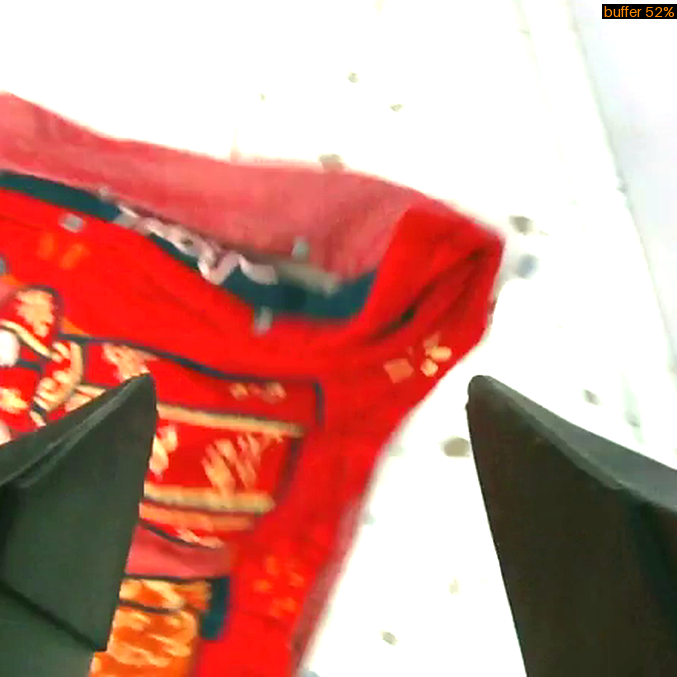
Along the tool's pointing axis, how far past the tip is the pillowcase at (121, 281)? The approach depth from the fingertips to the pillowcase at (121, 281) is about 16.7 cm.
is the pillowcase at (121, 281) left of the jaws yes
